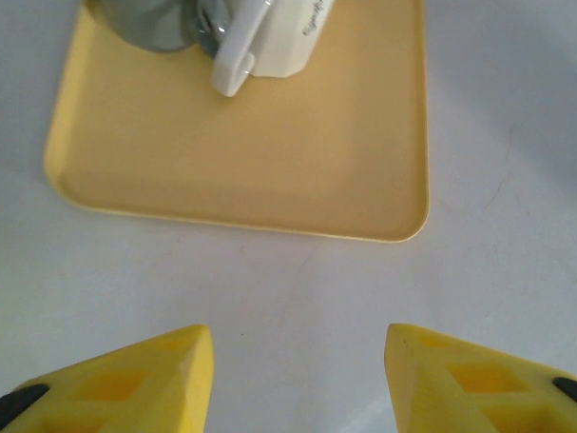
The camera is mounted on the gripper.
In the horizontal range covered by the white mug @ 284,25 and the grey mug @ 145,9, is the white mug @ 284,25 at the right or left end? right
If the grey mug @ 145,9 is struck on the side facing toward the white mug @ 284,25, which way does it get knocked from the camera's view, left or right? left
